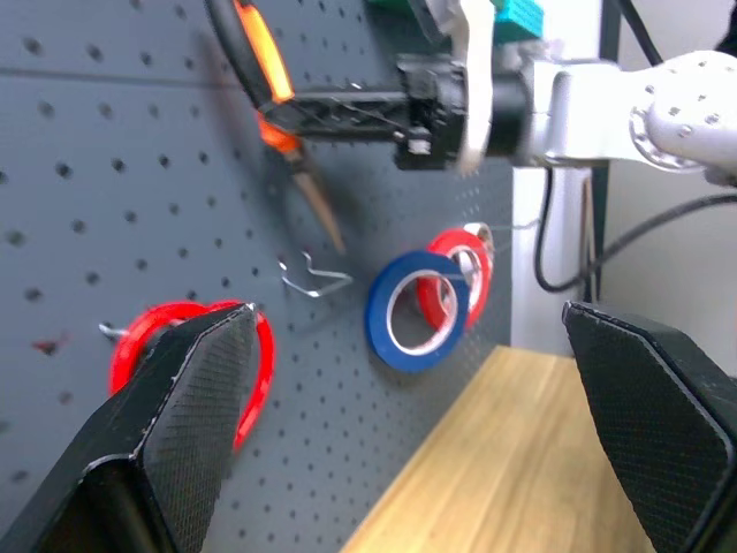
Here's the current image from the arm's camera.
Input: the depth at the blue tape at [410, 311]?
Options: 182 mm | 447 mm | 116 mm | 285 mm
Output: 447 mm
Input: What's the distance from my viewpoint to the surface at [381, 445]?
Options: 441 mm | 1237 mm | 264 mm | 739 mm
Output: 441 mm
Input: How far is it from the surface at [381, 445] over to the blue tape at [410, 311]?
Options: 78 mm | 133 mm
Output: 133 mm
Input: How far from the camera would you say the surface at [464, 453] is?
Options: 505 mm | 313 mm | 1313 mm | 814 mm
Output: 505 mm
